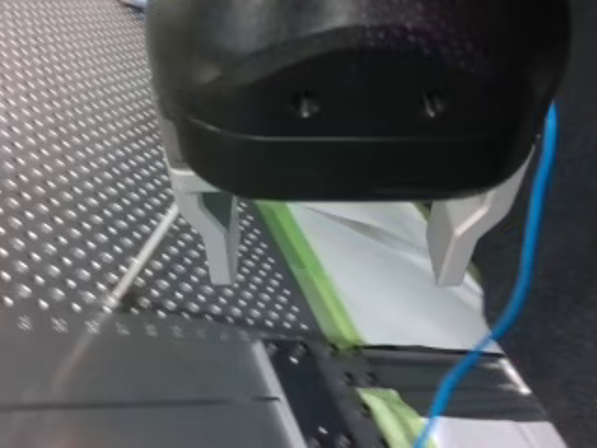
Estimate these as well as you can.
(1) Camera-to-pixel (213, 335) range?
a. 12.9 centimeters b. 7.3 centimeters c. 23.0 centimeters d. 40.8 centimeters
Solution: d.
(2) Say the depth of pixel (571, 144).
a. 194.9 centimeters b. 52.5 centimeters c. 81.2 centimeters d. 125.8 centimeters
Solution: c.
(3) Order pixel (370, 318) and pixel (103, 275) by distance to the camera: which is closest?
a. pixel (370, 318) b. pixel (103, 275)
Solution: b.
